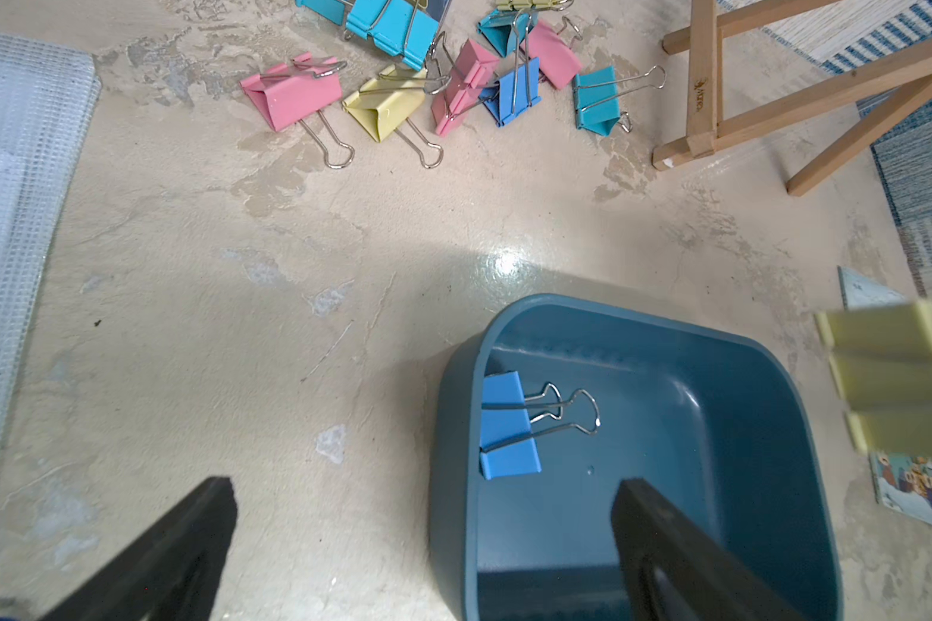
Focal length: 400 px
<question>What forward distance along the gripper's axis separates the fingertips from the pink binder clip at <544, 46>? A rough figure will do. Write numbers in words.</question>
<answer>three hundred four millimetres</answer>
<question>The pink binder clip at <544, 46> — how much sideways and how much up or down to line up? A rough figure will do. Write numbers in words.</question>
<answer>right: ninety-four millimetres, then up: ninety-three millimetres</answer>
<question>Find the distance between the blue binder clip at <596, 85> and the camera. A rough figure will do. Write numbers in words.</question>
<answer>three hundred forty-three millimetres</answer>
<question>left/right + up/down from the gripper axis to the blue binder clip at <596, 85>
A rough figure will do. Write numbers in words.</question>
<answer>right: one hundred forty-four millimetres, then up: sixty-five millimetres</answer>
